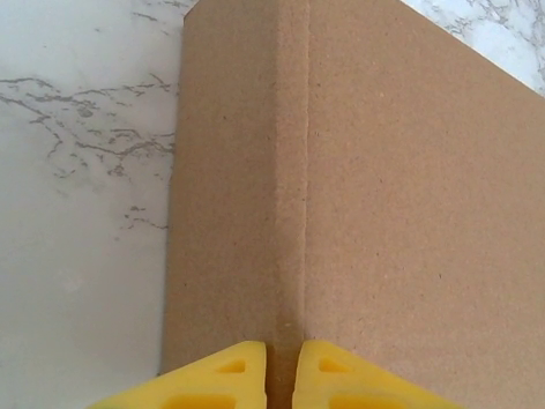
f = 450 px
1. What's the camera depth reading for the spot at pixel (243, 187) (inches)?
roughly 4.0 inches
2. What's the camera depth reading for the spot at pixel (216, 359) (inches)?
roughly 3.1 inches
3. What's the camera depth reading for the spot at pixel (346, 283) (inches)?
roughly 4.6 inches
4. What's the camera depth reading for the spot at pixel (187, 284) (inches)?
roughly 4.5 inches
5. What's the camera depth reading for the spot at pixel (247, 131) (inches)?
roughly 4.1 inches
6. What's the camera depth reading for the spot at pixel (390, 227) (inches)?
roughly 5.1 inches
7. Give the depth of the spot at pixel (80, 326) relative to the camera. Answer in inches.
roughly 4.4 inches
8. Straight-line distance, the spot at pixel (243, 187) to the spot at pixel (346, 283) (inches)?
roughly 1.5 inches
